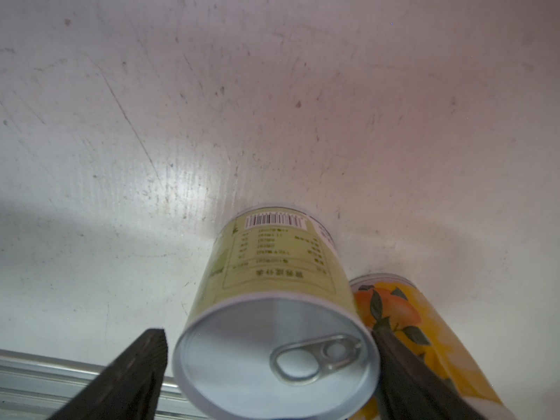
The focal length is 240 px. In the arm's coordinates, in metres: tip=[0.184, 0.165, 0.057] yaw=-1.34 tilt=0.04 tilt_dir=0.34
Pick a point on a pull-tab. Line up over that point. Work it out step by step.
Pull-tab: at (314, 358)
Going straight down, the gripper lands at: (274, 343)
Offset right in the image: about 0.013 m
Offset up in the image: about 0.009 m (measured parallel to the ground, though from here the point appears below the landing spot)
Image right, in the arm's axes = (cos(yaw), sin(yaw)) = (cos(-1.34), sin(-1.34)) = (0.229, -0.973)
Image up, in the arm's axes = (-sin(yaw), cos(yaw)) = (0.973, 0.229)
Move = offset right * image right + offset up * image up = 0.013 * (0.229, -0.973) + 0.009 * (0.973, 0.229) = (0.012, -0.011) m
Target = tip + move = (0.184, 0.165) + (0.012, -0.011) = (0.196, 0.154) m
Distance to move = sqrt(0.012^2 + (-0.011)^2) = 0.016 m
Lined up to begin with (within 0.02 m)? 0.016 < 0.02, so yes
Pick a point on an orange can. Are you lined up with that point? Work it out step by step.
Orange can: at (420, 327)
Going straight down, the gripper lands at: (274, 343)
Offset right in the image: about 0.070 m
Offset up in the image: about -0.009 m (measured parallel to the ground, though from here the point appears above the landing spot)
Image right, in the arm's axes = (cos(yaw), sin(yaw)) = (cos(-1.34), sin(-1.34)) = (0.229, -0.973)
Image up, in the arm's axes = (-sin(yaw), cos(yaw)) = (0.973, 0.229)
Move = offset right * image right + offset up * image up = 0.070 * (0.229, -0.973) + (-0.009) * (0.973, 0.229) = (0.007, -0.070) m
Target = tip + move = (0.184, 0.165) + (0.007, -0.070) = (0.191, 0.095) m
Distance to move = sqrt(0.007^2 + (-0.070)^2) = 0.070 m
Lined up (within 0.02 m)? 0.070 >= 0.02, so no
